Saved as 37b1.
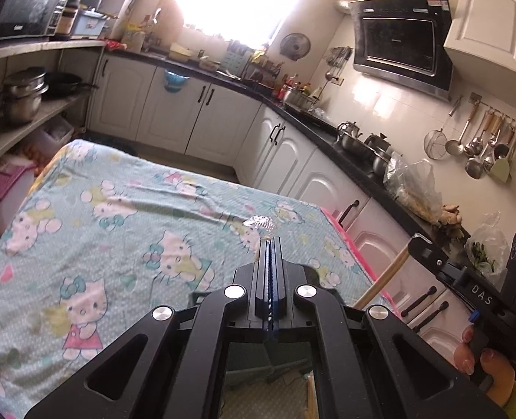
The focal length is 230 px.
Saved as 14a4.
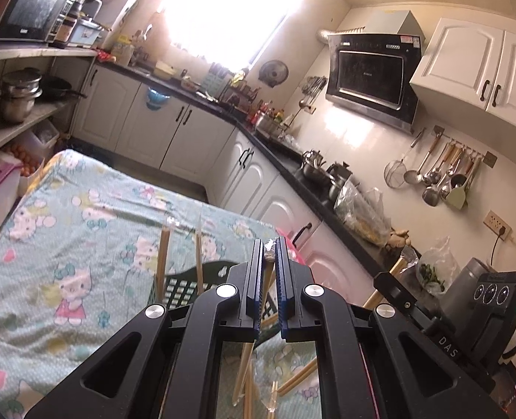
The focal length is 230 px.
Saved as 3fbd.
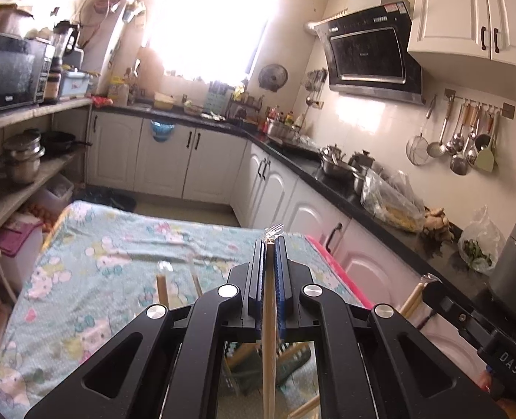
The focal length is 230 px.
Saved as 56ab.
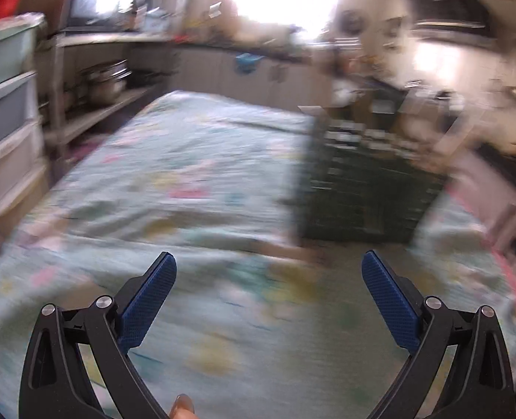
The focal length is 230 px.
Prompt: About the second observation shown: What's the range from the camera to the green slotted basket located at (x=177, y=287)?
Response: Maybe 27.9 cm.

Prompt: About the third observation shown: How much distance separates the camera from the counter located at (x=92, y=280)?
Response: The camera is 34.3 cm from the counter located at (x=92, y=280).

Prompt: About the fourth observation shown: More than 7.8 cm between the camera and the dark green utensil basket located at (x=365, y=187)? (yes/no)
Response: Yes.

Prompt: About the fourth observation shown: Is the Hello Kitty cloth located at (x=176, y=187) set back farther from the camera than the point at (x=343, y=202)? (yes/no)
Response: Yes.

